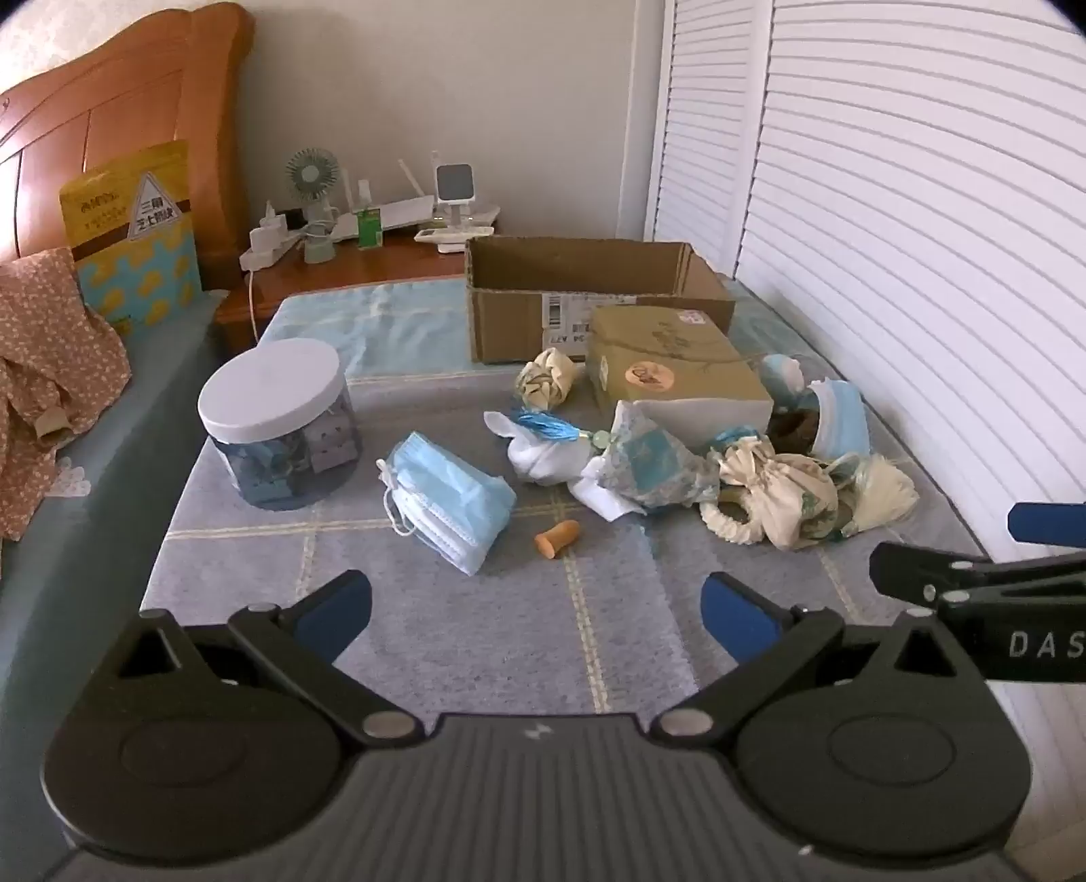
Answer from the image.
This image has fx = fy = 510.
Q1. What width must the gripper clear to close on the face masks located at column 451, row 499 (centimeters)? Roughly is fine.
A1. I'd say 5 cm.

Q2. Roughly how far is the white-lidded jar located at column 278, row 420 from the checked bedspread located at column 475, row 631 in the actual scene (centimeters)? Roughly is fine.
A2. Somewhere around 16 cm.

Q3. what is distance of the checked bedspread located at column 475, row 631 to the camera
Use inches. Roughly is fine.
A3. Approximately 9 in.

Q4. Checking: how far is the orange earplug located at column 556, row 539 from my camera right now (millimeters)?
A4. It's 271 mm away.

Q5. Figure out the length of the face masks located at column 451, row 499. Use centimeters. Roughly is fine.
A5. It's 8 cm long.

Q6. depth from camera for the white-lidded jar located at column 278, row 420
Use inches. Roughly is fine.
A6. Depth: 10 in.

